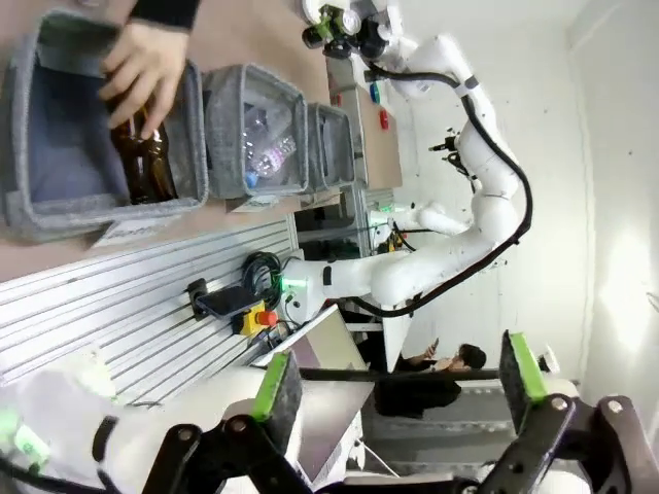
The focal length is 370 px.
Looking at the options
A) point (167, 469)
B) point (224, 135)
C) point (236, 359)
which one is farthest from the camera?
point (236, 359)

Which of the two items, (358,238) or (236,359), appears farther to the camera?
(358,238)

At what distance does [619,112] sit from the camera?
2.13 metres

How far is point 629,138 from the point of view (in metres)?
2.05

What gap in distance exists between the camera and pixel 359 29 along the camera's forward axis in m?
0.72

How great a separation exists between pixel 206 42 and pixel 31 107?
388mm

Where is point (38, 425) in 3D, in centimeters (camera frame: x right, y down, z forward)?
(-37.3, 22.2, 33.4)

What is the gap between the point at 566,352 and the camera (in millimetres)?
3290

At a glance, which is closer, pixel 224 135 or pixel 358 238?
pixel 224 135

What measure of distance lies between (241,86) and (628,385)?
3.29 metres

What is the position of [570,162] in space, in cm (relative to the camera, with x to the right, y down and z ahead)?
(229.6, -86.4, 296.8)

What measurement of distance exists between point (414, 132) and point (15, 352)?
3734mm

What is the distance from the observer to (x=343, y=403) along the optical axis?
1.17 meters

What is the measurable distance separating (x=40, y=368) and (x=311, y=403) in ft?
2.57

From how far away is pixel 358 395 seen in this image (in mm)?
1268

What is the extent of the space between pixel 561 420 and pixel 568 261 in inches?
150.09

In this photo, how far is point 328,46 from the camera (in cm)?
72.6

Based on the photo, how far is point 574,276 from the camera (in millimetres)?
3131

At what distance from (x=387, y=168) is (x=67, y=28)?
241.6cm

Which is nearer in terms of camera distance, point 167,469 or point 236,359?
point 167,469

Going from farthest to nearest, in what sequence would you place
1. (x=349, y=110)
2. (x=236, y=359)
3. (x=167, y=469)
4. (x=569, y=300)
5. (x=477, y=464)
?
(x=569, y=300) → (x=477, y=464) → (x=349, y=110) → (x=236, y=359) → (x=167, y=469)

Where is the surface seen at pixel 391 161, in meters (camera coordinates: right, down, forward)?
(0.461, -0.683, 2.700)

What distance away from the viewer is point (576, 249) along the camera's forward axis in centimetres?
308.0
